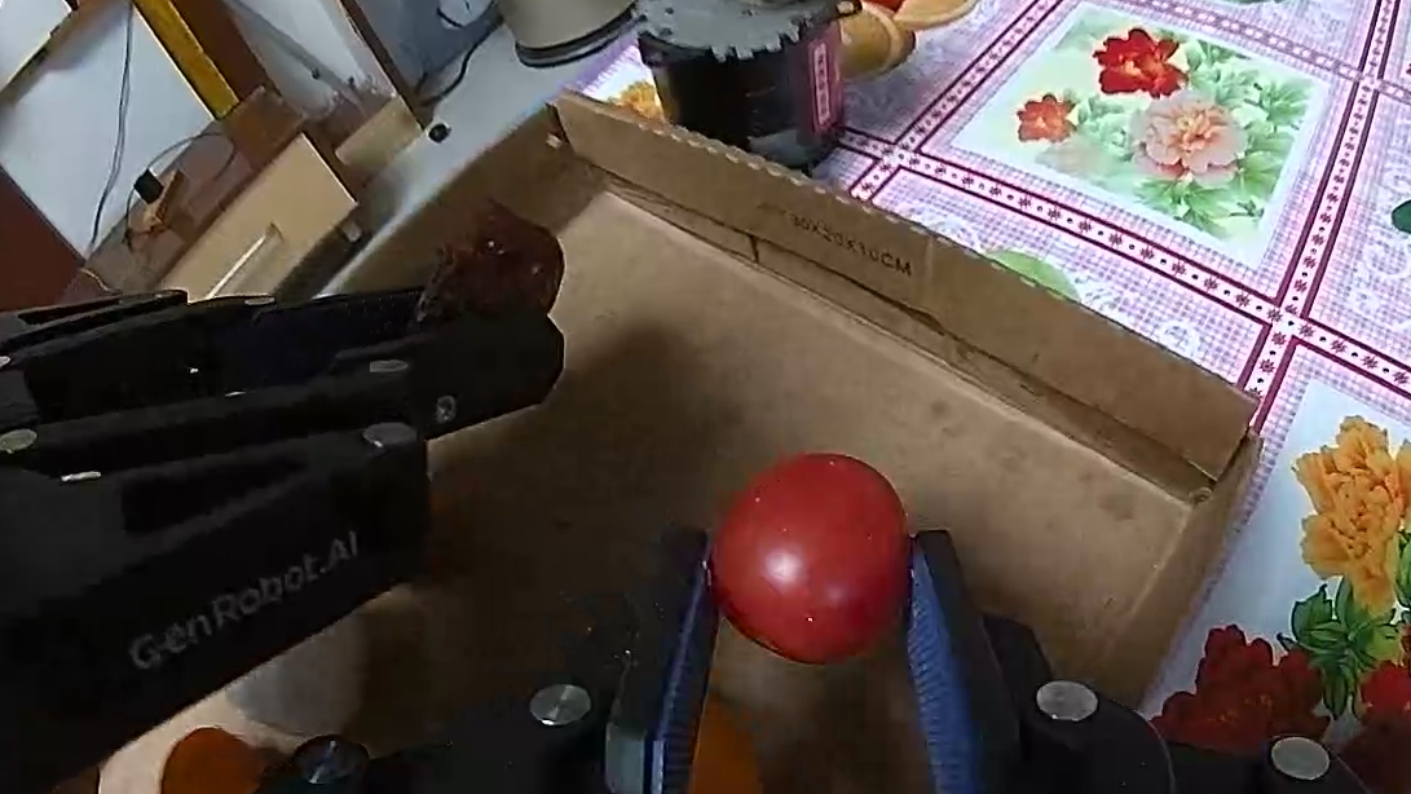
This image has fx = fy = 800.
Q1. Determine the physical width of the red tomato at (808, 552). (in centimetres) Number only.
A1. 2.8

Q2. How far back from the lens is the red tomato at (808, 552)? (in centimetres) Number only.
A2. 10.7

Q3. What's the spatial distance between the box at (744, 318) and the red tomato at (808, 552)? (in centimetres) Number only.
A3. 10.4

